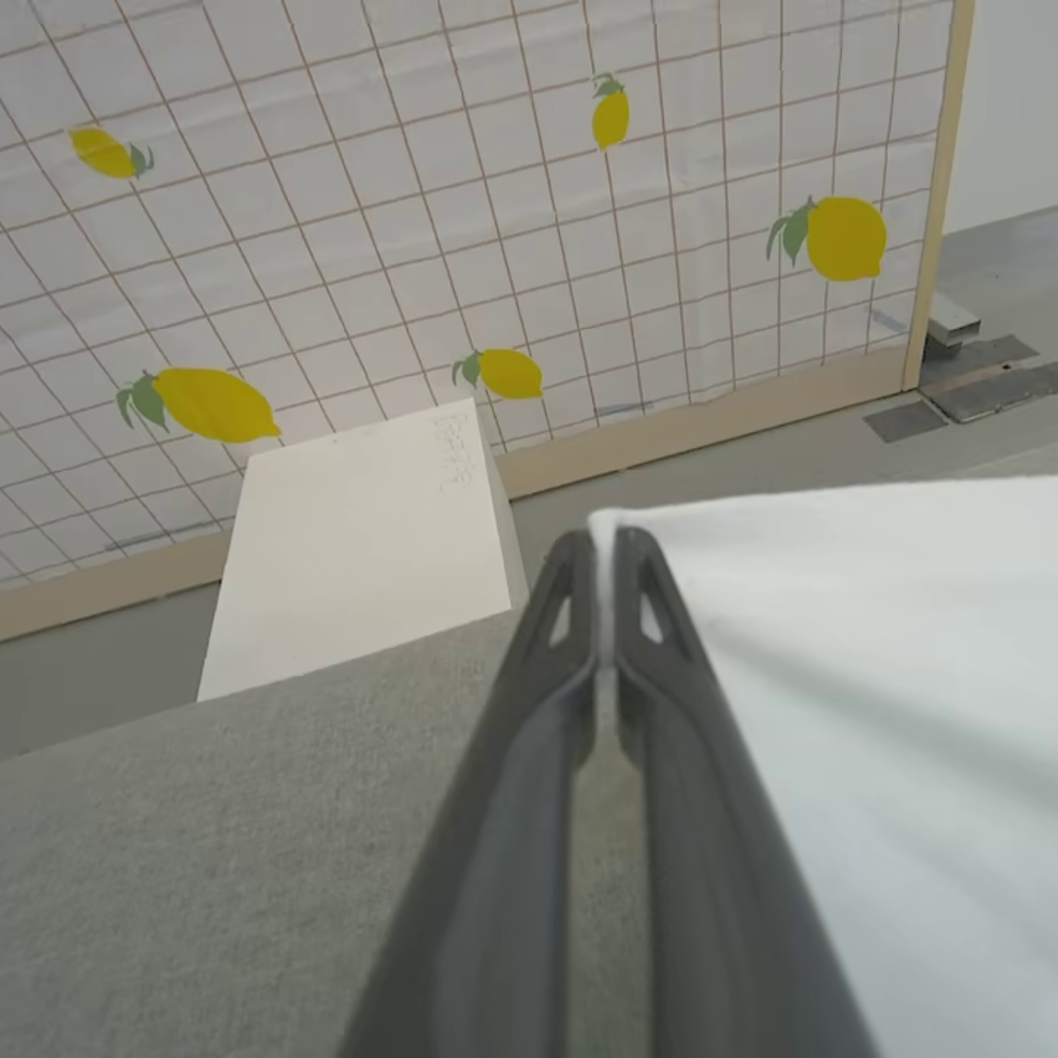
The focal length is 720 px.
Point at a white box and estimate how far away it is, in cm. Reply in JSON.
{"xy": [357, 559], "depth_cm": 54.8}
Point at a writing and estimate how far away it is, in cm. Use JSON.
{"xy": [456, 445], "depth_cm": 62.8}
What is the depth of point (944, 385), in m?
0.785
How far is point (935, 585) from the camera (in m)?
0.191
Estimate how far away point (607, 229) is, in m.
0.600
